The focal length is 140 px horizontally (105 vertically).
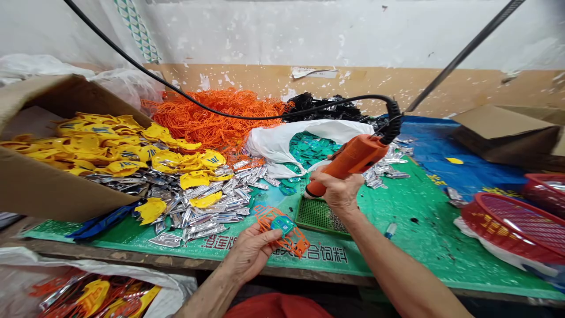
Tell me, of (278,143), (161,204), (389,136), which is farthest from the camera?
(278,143)

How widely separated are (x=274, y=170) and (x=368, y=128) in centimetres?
35.4

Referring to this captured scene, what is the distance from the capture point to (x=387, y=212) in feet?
1.144

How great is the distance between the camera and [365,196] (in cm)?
38.7

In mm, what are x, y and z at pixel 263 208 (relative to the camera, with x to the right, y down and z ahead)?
(-27, 136, 302)

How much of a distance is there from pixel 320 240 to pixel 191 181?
1.196 ft

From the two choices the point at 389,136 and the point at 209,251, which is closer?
the point at 389,136

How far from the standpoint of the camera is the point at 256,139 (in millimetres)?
493

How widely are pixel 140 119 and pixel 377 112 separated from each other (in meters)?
1.086

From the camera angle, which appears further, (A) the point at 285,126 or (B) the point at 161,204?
(A) the point at 285,126

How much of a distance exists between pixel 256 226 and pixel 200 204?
0.156 meters

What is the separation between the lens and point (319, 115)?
637 mm

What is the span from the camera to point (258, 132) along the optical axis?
20.70 inches

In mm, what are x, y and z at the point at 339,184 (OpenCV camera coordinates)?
(97, 49, 216)

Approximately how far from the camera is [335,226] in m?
0.304

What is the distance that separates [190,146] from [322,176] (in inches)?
16.72

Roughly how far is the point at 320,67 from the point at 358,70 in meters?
0.168

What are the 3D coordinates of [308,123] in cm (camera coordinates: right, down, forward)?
(10.6, -16.4, 46.5)

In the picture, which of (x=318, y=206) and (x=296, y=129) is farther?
(x=296, y=129)

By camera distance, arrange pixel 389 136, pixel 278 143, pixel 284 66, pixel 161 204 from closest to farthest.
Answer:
pixel 389 136
pixel 161 204
pixel 278 143
pixel 284 66

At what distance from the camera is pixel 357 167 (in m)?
0.192

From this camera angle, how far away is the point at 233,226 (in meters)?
0.312

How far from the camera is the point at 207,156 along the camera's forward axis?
0.448 meters
